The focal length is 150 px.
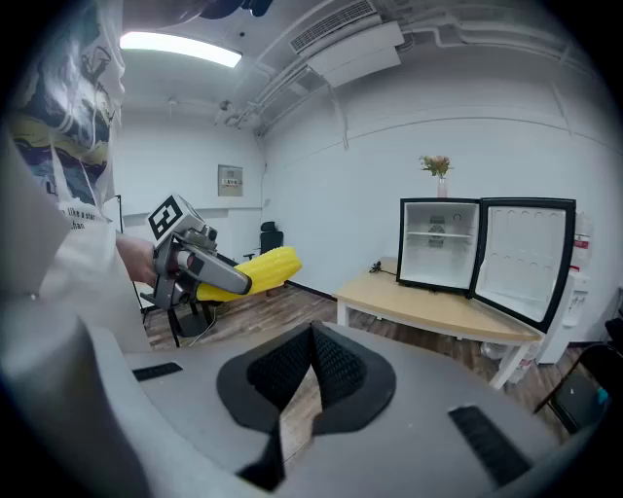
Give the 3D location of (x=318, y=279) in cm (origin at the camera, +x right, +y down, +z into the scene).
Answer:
(9.0, 42.2, 206.2)

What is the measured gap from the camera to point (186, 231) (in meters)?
0.168

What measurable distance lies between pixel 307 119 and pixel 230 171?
147.0 cm

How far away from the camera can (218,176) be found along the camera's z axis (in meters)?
1.971

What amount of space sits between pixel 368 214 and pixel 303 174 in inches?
43.86

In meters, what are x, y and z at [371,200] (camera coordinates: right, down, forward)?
(0.609, -0.509, 1.419)

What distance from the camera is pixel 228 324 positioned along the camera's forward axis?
1.462 m

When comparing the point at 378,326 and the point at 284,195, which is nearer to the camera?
the point at 378,326

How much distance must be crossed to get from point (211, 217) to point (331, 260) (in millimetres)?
1939

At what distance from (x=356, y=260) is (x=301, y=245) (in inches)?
35.21

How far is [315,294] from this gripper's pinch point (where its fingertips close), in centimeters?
211.5

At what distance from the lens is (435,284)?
0.601 metres

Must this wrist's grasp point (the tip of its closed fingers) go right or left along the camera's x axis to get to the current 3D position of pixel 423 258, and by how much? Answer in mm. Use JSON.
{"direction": "right", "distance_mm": 691}

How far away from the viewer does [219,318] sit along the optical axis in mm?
1554

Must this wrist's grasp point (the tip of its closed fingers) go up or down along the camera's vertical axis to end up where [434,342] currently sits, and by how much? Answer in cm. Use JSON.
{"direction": "down", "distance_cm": 79.6}

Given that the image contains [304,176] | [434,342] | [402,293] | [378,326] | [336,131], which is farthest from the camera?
[304,176]

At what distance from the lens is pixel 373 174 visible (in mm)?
1352

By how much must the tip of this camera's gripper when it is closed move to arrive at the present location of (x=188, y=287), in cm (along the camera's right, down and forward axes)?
(-17.7, 0.2, 7.0)

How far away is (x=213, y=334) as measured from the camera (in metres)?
1.274

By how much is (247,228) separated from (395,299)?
98.43 inches

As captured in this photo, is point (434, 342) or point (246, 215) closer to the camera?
point (434, 342)

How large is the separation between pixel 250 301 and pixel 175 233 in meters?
2.138

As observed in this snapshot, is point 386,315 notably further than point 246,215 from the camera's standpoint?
No

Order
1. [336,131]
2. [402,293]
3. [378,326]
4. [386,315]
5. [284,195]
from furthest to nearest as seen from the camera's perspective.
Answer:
[284,195]
[336,131]
[378,326]
[402,293]
[386,315]

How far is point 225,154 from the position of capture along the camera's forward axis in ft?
6.465

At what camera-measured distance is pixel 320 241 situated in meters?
1.933

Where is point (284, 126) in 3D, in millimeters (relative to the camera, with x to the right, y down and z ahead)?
(-464, -2064, 2017)
